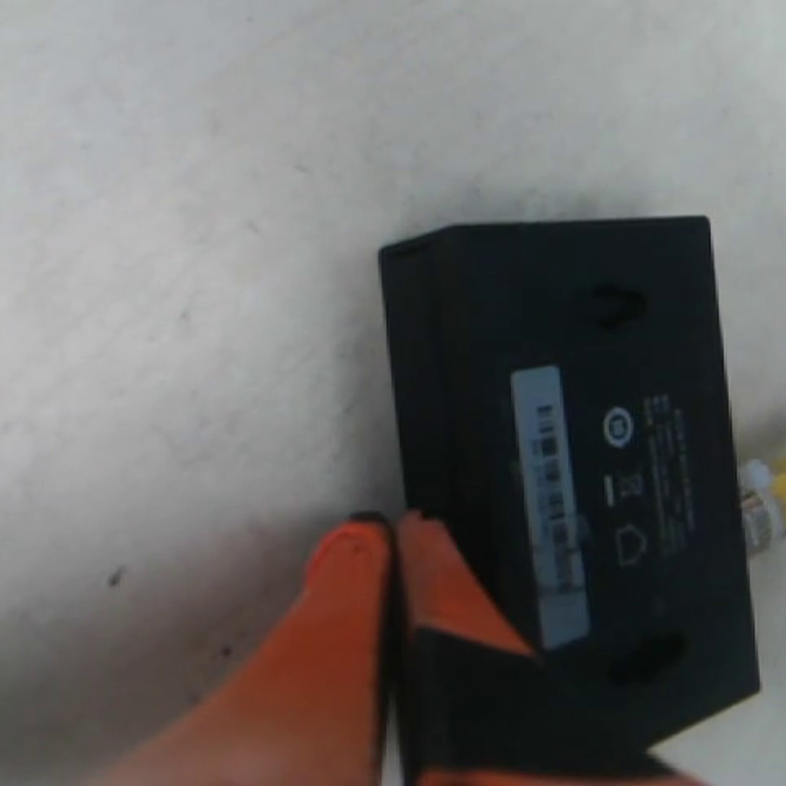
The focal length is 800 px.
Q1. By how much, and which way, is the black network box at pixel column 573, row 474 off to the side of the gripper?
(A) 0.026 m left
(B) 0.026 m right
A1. B

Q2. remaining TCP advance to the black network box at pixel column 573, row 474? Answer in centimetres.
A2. 0.6 cm

